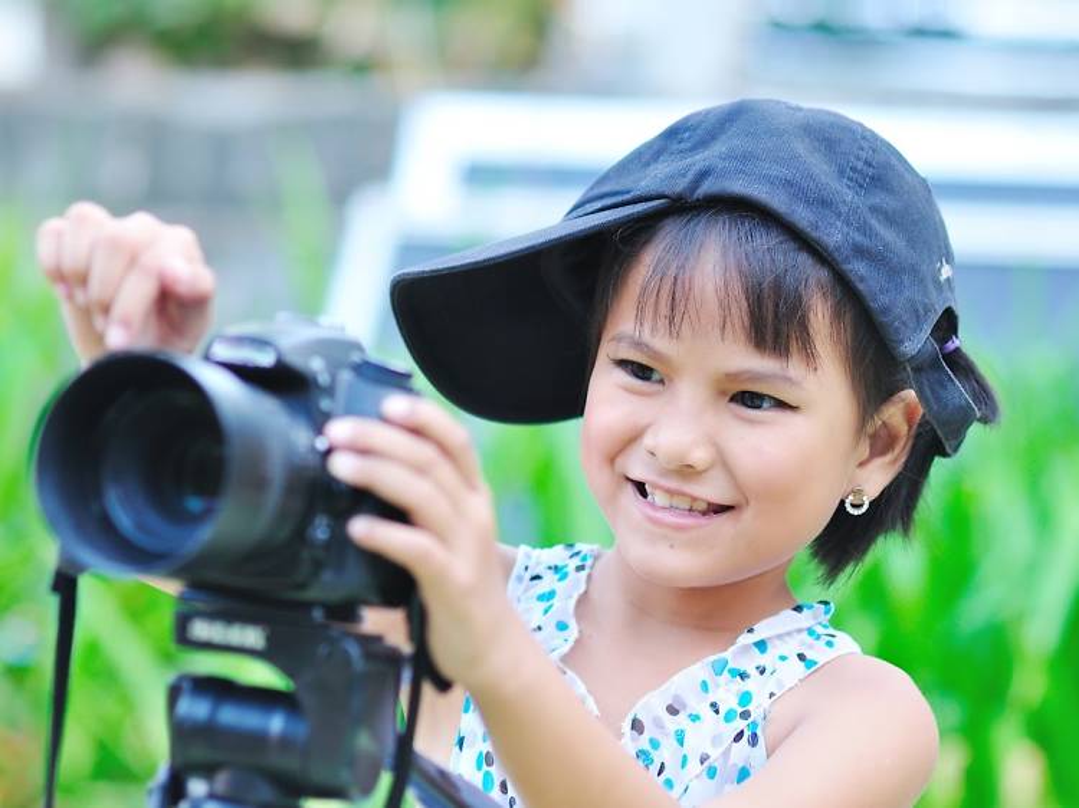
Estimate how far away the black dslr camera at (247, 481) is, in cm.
142.6
